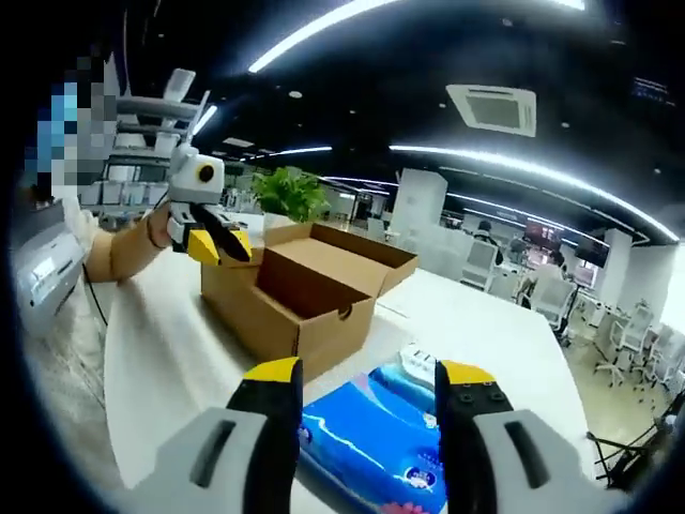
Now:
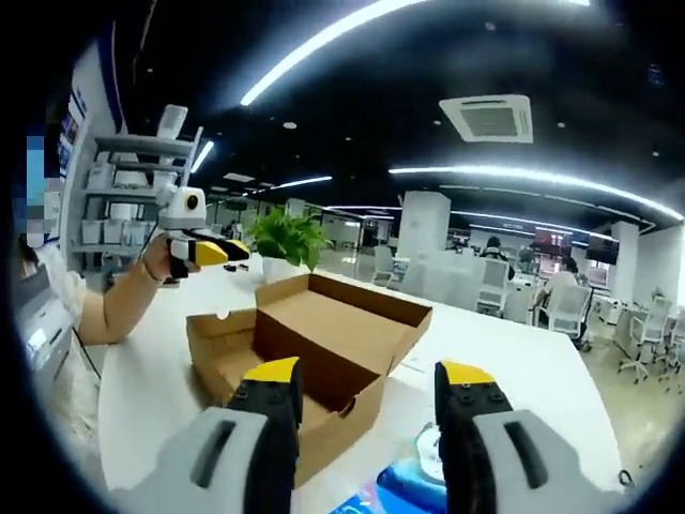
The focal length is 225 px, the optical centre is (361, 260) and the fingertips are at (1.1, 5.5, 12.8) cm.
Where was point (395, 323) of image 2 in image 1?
[383, 266]
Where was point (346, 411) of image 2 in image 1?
[344, 316]
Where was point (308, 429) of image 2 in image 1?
[311, 323]
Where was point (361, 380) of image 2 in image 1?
[355, 298]
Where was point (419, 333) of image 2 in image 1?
[404, 275]
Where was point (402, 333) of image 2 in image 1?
[388, 272]
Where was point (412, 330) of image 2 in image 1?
[397, 271]
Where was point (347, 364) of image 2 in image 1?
[343, 288]
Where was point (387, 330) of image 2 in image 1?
[377, 268]
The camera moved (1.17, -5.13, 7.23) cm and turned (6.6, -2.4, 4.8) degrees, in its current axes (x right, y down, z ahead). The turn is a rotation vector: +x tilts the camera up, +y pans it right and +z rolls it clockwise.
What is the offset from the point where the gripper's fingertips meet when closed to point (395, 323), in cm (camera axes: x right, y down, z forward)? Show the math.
In image 1: (383, 266)
Lens distortion: too large to triangulate
Depth ≈ 37.8 cm
Right of the camera ≈ 6.0 cm
Down from the camera ≈ 11.1 cm
Offset = (right, down, depth) - fingertips = (6.0, 11.1, 37.8) - (1.1, 5.5, 12.8) = (4.9, 5.6, 25.0) cm
Between the fingers? no
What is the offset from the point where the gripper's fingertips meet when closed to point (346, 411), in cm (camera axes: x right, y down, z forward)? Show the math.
In image 1: (344, 316)
Lens distortion: too large to triangulate
Depth ≈ 18.4 cm
Right of the camera ≈ -1.5 cm
Down from the camera ≈ 14.9 cm
Offset = (right, down, depth) - fingertips = (-1.5, 14.9, 18.4) - (1.1, 5.5, 12.8) = (-2.6, 9.4, 5.6) cm
Between the fingers? no
